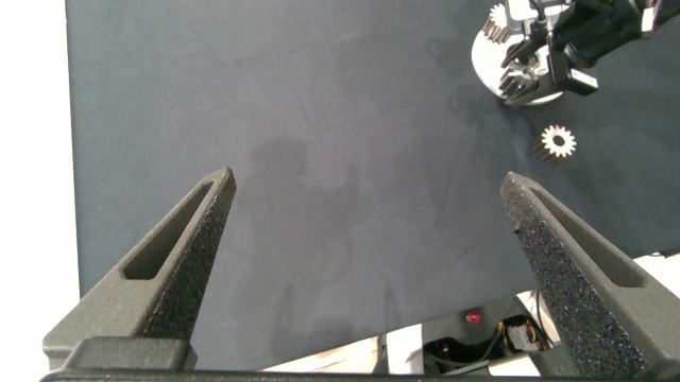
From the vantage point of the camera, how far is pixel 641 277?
81 millimetres

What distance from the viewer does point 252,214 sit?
1.286ft

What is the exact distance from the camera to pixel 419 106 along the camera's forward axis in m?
0.444

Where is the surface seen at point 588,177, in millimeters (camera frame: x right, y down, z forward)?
(309, -16, 425)

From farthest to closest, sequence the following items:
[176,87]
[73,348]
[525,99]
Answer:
[176,87]
[525,99]
[73,348]

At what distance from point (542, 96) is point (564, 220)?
0.345 meters

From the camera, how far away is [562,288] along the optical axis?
0.090 meters

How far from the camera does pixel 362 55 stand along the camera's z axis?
46.4 cm

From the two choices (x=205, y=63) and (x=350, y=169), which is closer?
(x=350, y=169)

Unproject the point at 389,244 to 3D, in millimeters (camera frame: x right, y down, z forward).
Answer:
(56, 61, 389)

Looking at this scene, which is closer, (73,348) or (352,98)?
(73,348)

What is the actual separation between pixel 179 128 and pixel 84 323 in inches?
15.57

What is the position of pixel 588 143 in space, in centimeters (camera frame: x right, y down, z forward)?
(31.9, -6.0, 43.9)

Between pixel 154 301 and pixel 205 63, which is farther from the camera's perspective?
pixel 205 63

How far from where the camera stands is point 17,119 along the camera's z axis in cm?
41.3

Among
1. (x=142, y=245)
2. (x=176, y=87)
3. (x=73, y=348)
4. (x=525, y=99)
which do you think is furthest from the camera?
(x=176, y=87)

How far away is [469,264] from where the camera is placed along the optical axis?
387 mm

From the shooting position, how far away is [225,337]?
13.85 inches

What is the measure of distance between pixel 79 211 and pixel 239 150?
189mm

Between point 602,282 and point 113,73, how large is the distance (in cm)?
52.9

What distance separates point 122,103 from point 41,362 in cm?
29.2

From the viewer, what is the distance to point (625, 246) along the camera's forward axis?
0.401m

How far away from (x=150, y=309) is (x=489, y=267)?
1.259 feet
